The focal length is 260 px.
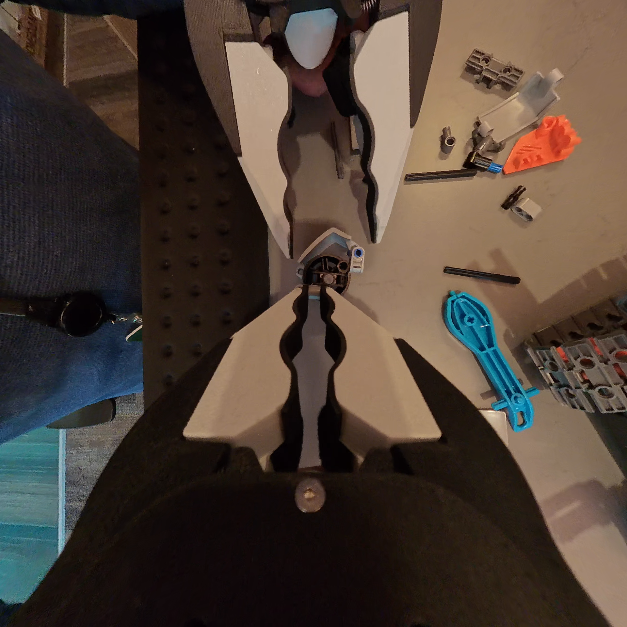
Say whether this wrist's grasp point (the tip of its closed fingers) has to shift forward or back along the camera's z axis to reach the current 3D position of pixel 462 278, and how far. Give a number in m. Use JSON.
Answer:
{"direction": "forward", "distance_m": 0.032}

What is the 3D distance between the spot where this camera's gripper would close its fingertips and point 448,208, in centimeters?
11.9

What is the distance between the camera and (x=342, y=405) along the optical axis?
71mm

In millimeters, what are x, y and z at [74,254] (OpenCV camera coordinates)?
(-161, -40, 177)

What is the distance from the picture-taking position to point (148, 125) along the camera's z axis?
0.204 meters

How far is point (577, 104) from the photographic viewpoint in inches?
6.98

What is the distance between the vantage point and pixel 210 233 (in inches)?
7.56

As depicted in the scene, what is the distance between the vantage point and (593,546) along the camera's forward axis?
16.4 cm

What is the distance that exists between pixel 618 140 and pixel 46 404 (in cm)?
47.1

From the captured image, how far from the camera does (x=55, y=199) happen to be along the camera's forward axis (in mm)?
167

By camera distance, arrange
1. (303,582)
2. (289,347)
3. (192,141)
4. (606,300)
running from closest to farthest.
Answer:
(303,582)
(289,347)
(606,300)
(192,141)

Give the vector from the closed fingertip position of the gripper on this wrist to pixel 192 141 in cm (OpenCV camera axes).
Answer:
(-9.1, -11.4, 4.5)

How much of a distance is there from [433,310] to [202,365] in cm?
15.9

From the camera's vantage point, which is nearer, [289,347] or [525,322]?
[289,347]

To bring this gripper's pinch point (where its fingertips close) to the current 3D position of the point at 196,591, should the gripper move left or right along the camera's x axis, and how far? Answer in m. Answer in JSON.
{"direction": "left", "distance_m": 0.018}

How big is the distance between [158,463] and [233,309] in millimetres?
136

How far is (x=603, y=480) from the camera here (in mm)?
165

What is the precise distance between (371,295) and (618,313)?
0.151m

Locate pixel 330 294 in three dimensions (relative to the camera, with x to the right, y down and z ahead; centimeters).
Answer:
(0.8, -0.9, 12.2)

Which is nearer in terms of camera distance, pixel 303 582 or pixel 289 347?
pixel 303 582

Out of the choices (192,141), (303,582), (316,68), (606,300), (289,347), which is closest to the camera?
(303,582)

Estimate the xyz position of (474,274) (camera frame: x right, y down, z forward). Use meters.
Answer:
(0.109, -0.027, 0.179)

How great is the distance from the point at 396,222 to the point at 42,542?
244.6cm

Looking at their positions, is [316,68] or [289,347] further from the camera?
[316,68]

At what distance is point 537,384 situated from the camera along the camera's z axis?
0.174m

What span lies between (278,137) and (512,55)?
192 millimetres

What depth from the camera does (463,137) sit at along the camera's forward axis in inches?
7.41
